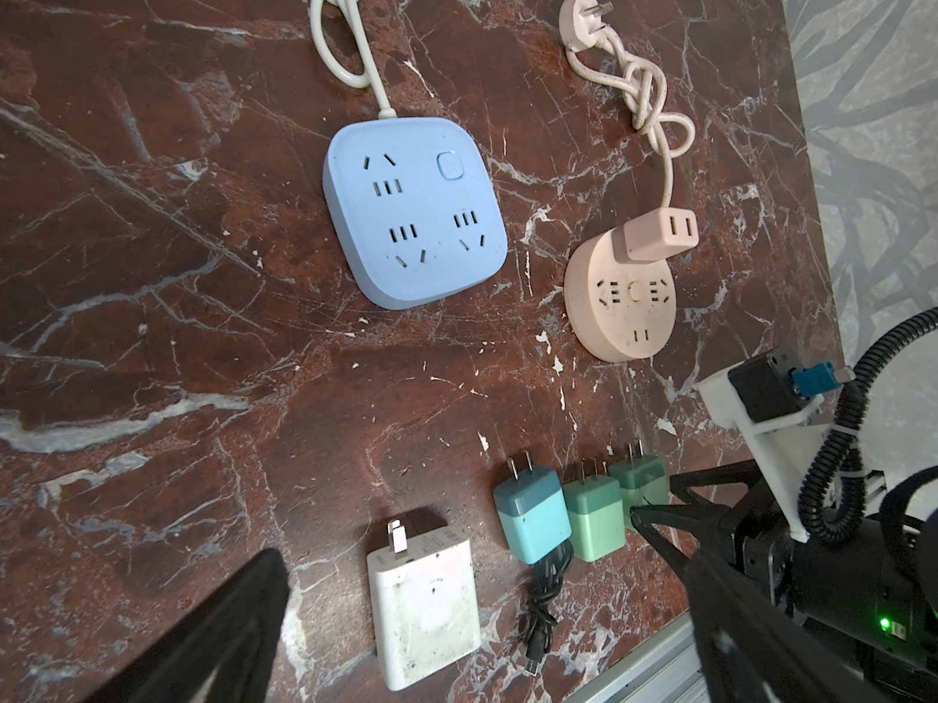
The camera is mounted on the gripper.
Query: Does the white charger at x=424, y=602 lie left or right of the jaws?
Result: left
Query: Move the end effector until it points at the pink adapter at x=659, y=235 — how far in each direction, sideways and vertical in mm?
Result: right 119 millimetres; up 32 millimetres
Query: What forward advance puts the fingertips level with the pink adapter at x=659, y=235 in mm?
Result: ~213 millimetres
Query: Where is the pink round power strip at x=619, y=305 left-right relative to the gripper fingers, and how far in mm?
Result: right 102 millimetres
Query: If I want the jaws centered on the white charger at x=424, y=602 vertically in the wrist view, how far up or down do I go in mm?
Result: down 117 millimetres
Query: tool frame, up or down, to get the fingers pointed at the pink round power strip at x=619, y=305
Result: down
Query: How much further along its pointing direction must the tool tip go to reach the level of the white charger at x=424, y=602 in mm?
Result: ~70 millimetres
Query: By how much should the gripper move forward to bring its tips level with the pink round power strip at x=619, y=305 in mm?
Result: ~225 millimetres
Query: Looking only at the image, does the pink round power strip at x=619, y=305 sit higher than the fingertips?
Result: yes
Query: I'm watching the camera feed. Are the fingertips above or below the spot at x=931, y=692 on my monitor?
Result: above
